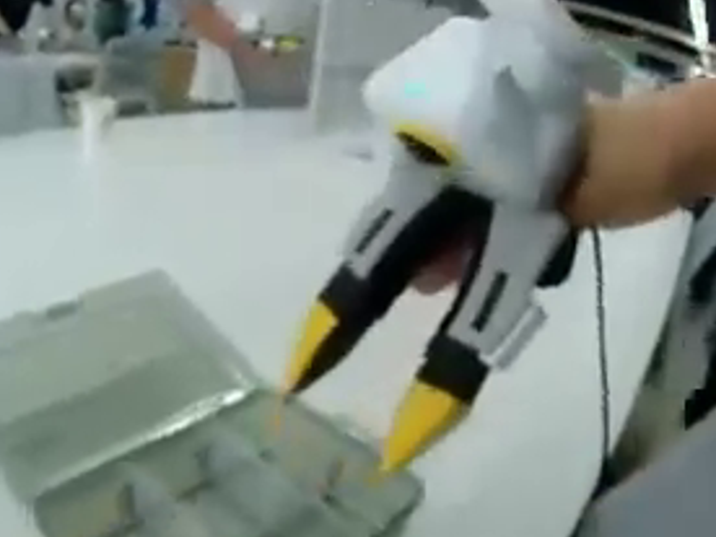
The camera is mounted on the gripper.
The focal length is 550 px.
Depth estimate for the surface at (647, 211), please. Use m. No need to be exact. 0.24 m
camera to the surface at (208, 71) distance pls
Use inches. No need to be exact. 62 in
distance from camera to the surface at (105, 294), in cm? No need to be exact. 34 cm
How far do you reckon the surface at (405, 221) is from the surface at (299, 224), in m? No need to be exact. 0.49 m
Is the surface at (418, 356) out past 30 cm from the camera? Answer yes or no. yes
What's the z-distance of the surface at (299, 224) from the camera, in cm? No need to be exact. 73 cm
